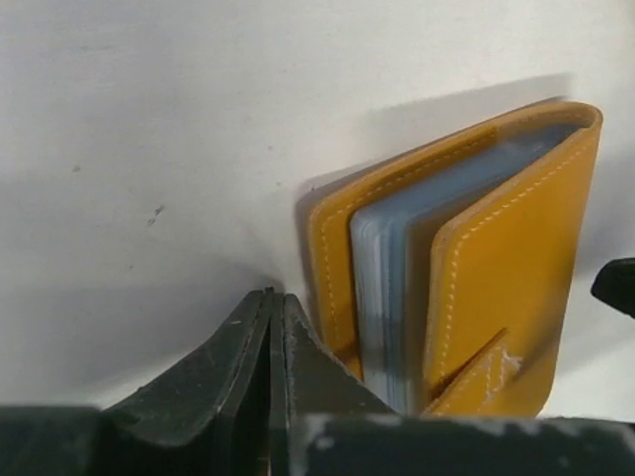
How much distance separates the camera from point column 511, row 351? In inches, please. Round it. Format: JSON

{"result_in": 6}

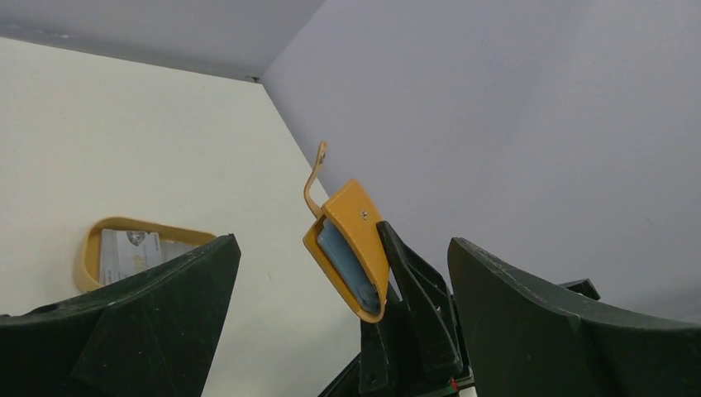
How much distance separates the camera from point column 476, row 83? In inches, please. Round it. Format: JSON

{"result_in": 30}

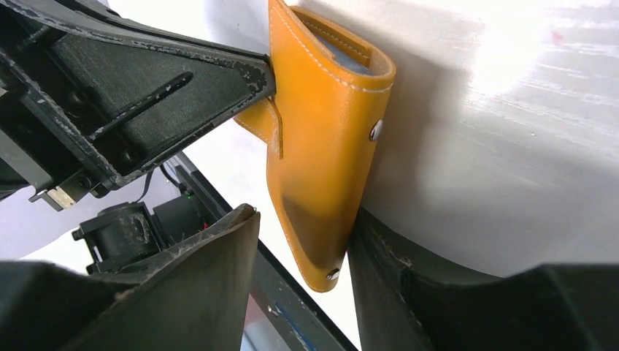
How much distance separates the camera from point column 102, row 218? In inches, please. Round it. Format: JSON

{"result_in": 15}

